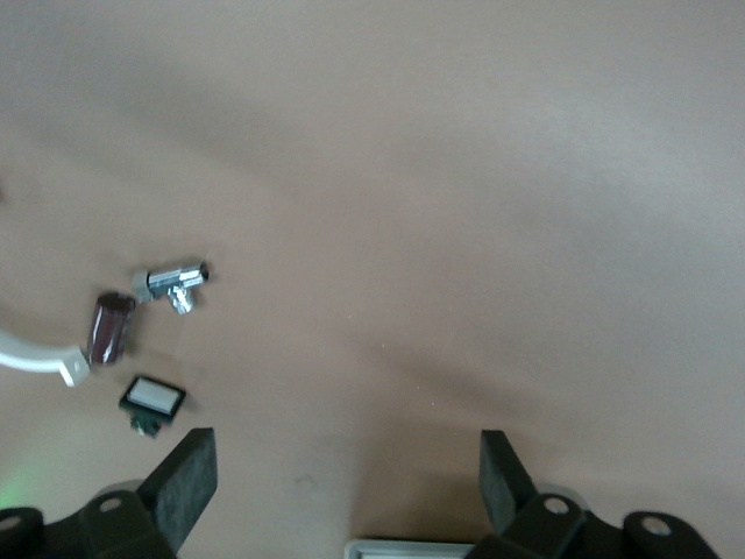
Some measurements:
the white curved bracket distance from fingertips	15.4 inches
the metal fitting distance from fingertips	10.1 inches
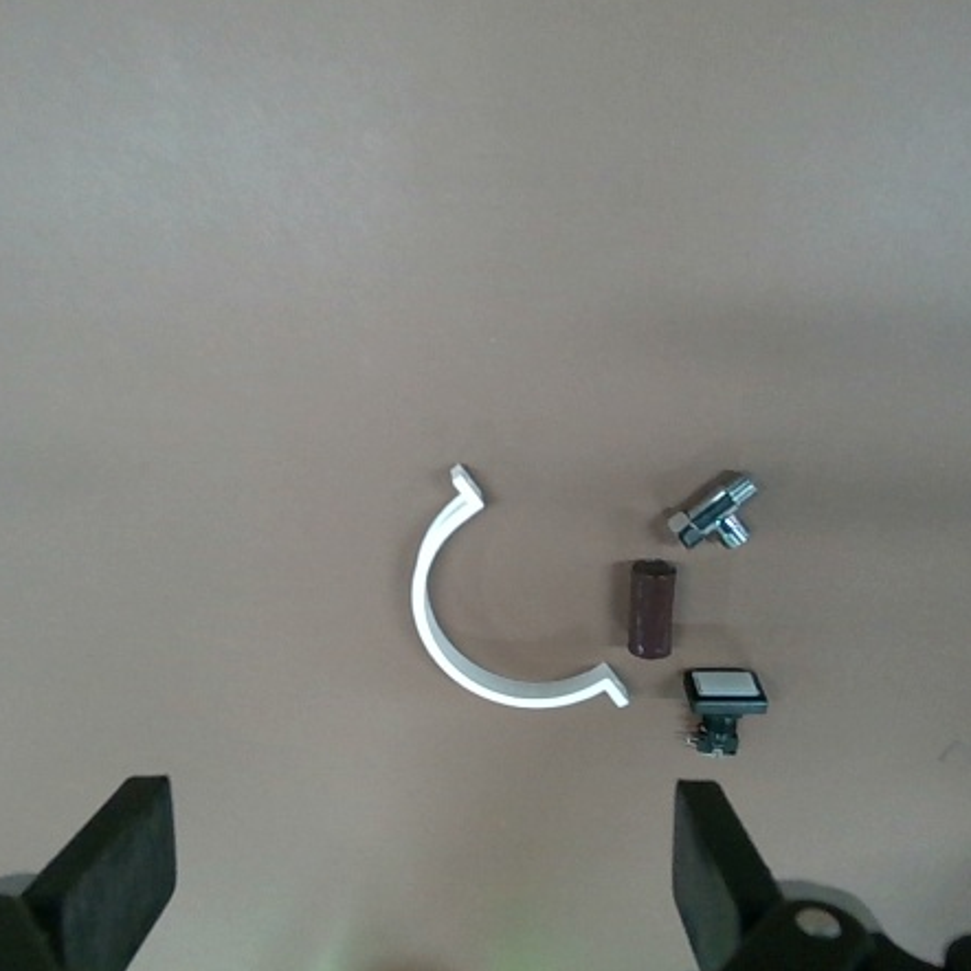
the metal fitting located at (x=717, y=519) distance from fingertips	16.4 inches
the white curved bracket distance from fingertips	17.1 inches
